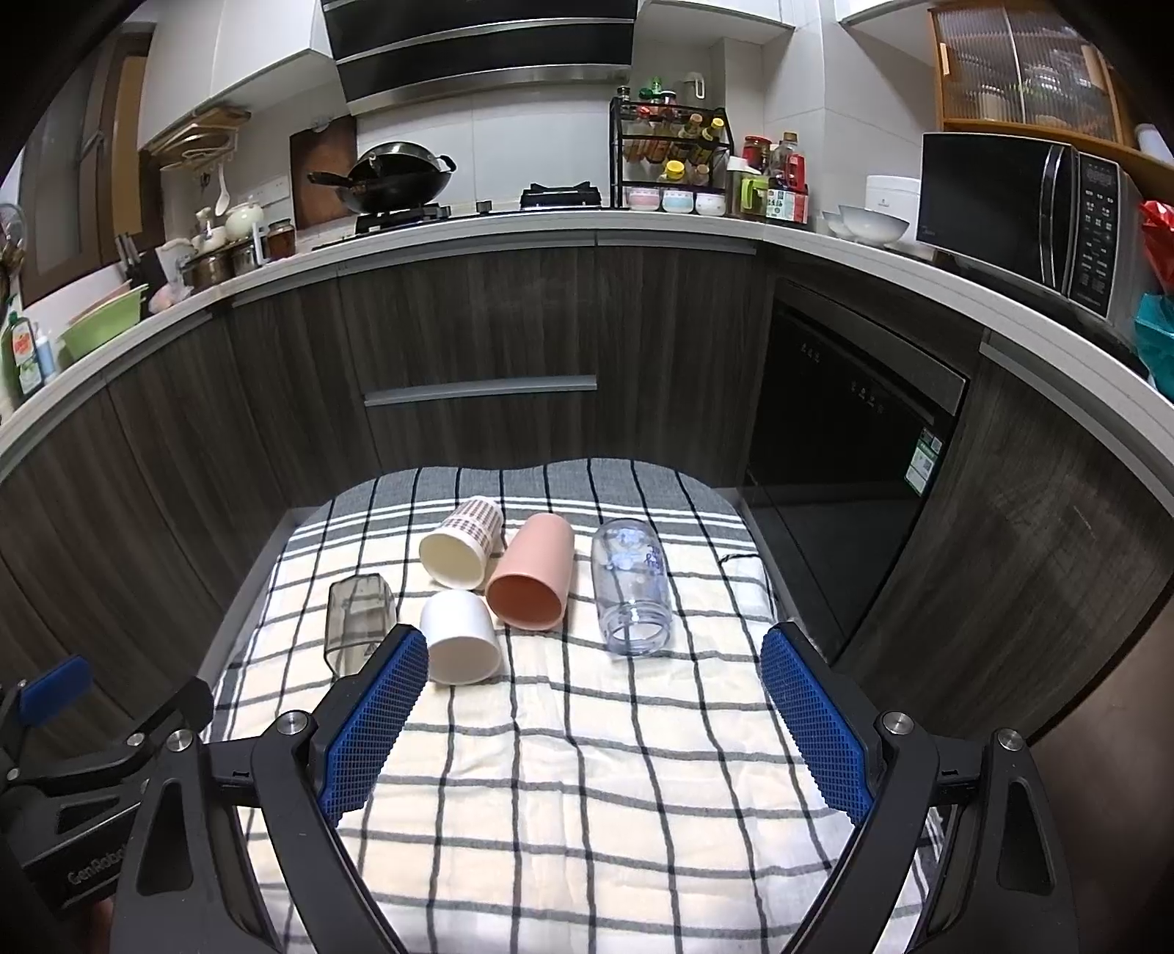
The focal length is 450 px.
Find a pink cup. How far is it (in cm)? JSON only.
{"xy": [527, 588], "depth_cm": 41.7}
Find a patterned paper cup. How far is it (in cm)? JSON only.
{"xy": [454, 555], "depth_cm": 43.6}
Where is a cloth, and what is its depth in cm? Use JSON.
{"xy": [585, 800], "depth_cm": 28.4}
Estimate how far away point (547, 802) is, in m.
0.281
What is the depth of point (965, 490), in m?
0.405
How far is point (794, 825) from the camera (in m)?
0.250
